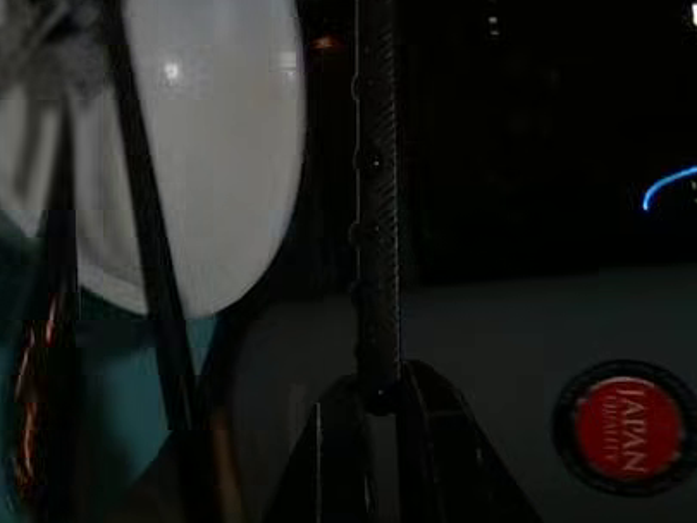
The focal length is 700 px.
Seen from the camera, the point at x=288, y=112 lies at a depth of 9 in.
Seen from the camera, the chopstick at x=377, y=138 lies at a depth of 4 in.
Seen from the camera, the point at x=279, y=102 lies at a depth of 9 in.
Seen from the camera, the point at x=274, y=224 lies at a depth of 9 in.
